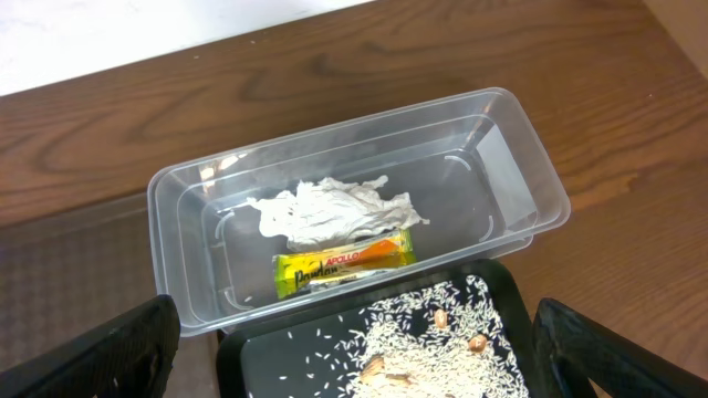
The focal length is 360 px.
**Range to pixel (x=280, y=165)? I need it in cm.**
33.3 centimetres

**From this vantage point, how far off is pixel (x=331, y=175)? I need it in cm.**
38.0 centimetres

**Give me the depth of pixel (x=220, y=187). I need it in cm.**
33.4 centimetres

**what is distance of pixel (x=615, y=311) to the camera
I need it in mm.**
363 millimetres

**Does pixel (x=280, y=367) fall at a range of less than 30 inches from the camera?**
yes

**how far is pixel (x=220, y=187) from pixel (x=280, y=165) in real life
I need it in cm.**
6.0 centimetres

